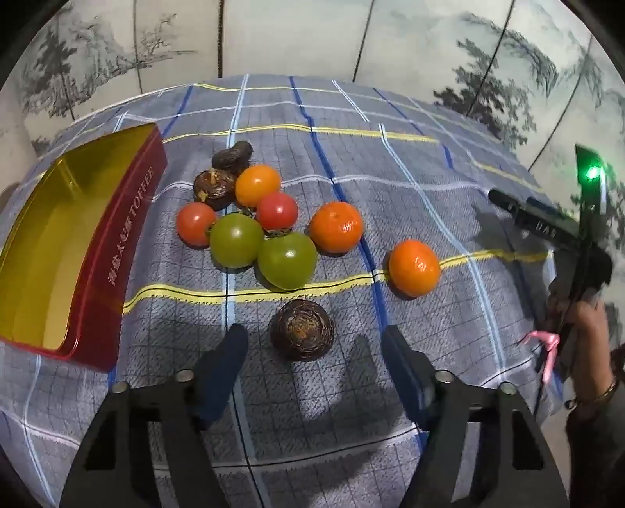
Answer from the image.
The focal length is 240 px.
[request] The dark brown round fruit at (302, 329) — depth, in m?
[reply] 0.123 metres
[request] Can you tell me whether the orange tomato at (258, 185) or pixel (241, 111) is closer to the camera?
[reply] the orange tomato at (258, 185)
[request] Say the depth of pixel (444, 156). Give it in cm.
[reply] 30.8 centimetres
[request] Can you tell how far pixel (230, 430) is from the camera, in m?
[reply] 0.106 metres
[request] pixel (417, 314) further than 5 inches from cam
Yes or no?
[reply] yes
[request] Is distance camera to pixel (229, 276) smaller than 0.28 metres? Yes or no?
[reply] yes
